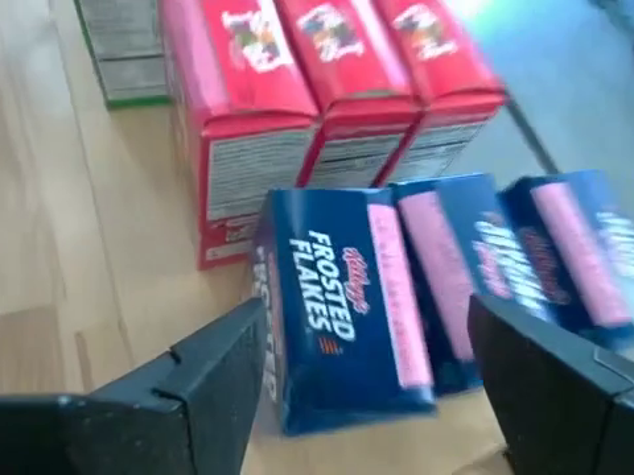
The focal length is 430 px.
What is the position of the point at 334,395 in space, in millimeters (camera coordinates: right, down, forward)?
(5, 40, 108)

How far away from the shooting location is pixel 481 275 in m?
0.129

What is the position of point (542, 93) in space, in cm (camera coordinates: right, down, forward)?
(99.3, -63.8, 184.2)

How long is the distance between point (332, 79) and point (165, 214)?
140mm

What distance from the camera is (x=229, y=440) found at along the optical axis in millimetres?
77

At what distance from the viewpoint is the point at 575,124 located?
1.807 metres

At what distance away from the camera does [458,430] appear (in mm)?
232

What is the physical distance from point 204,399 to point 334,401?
50mm

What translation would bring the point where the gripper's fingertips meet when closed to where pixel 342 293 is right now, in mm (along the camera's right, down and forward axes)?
(-7, -3, 9)

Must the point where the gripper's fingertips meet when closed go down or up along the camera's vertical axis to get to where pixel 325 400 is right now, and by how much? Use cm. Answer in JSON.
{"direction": "down", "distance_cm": 2.2}

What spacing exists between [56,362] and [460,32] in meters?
0.268

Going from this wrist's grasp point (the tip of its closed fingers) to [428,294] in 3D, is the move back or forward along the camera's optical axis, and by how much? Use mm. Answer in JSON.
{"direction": "forward", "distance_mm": 20}

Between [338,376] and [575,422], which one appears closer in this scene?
[575,422]

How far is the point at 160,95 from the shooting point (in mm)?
266

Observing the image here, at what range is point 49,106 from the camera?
31.0cm

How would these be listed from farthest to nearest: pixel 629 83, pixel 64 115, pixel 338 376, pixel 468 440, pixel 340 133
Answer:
pixel 629 83 > pixel 64 115 > pixel 468 440 > pixel 340 133 > pixel 338 376

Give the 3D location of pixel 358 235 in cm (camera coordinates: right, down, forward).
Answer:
(1.2, -0.1, 12.6)

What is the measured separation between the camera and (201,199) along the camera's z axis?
0.560 ft

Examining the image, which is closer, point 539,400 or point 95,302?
point 539,400

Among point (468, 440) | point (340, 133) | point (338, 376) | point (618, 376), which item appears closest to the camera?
point (618, 376)

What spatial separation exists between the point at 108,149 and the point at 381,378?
0.728ft

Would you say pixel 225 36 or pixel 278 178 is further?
pixel 278 178

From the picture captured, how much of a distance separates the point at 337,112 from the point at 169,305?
0.138 m

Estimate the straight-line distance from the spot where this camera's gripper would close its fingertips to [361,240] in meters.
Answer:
0.024

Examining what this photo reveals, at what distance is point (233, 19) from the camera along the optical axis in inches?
6.02

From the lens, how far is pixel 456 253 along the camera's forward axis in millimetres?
131

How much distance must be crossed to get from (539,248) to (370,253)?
6.9 centimetres
